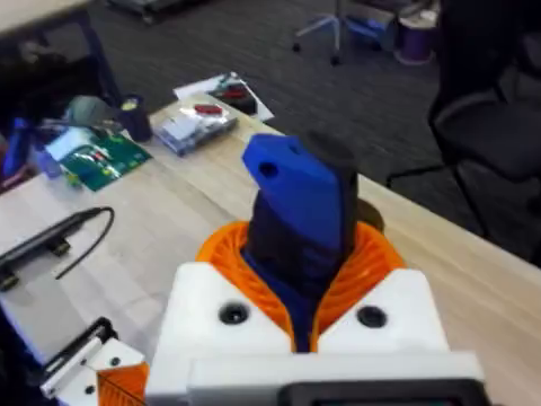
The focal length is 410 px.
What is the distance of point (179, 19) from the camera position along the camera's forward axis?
3727 mm

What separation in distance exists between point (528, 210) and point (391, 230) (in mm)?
1483

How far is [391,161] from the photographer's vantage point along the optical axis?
221.8 cm

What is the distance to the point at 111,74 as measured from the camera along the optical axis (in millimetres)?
2396

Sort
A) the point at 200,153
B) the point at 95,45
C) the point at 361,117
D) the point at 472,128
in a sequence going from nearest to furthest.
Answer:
the point at 200,153 → the point at 472,128 → the point at 95,45 → the point at 361,117

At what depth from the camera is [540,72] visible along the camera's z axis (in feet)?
6.517

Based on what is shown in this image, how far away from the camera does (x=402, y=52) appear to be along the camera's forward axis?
9.639 ft

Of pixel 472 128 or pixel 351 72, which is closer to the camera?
pixel 472 128

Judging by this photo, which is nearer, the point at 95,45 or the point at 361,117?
the point at 95,45

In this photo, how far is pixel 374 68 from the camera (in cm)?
291.4

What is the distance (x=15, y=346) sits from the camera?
52.2 centimetres

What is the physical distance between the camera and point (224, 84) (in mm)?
1673

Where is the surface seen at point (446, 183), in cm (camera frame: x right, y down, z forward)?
(91.1, -10.2, 208.6)

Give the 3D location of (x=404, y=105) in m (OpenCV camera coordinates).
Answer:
(0.851, -0.622, 2.579)

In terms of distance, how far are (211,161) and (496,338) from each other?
27.10 inches

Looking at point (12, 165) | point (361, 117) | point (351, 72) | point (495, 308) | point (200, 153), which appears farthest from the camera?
point (351, 72)

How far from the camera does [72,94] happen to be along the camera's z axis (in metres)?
2.317

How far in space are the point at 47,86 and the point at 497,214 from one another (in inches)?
93.73

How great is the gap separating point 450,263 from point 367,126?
1817 millimetres

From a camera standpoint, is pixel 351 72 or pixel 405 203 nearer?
pixel 405 203

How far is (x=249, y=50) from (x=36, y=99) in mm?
1607

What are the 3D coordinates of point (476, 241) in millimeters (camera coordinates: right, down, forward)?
(393, 74, 770)

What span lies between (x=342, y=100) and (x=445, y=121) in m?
1.071
